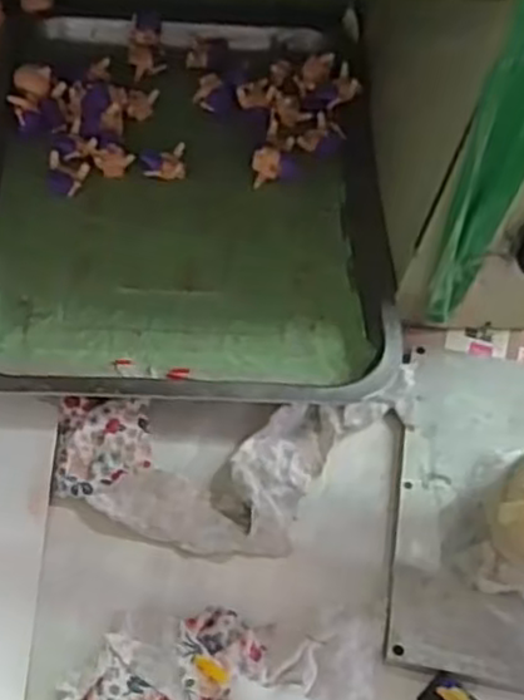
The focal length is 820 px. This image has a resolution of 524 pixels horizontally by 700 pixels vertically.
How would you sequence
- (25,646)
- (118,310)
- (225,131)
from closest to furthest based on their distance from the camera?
(25,646) → (118,310) → (225,131)

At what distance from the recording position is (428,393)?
1.666 ft

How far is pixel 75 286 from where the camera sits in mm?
511

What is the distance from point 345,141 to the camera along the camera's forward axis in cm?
60.5

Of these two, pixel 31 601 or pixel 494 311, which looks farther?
pixel 494 311

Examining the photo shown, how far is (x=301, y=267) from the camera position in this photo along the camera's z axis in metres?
0.540

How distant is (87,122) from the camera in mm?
584

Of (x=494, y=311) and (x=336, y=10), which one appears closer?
(x=494, y=311)

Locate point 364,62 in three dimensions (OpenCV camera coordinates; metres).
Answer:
(0.068, -0.203, 0.657)

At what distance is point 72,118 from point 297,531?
326 millimetres

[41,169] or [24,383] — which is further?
[41,169]

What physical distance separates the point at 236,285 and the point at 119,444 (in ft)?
0.440

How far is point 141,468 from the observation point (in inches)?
17.63

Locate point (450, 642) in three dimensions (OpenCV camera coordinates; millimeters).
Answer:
(95, 149, 412)

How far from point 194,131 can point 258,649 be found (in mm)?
365

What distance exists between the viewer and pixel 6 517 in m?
0.426

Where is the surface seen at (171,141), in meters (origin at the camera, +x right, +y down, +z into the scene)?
(-0.066, -0.141, 0.594)

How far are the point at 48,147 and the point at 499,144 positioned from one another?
11.33 inches

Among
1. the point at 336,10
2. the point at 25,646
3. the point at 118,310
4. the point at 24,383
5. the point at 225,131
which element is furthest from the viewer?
the point at 336,10

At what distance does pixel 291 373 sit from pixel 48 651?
21.1 centimetres

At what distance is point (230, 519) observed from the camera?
43.9cm

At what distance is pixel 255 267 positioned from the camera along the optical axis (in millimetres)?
539

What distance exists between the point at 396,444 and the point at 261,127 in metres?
0.253
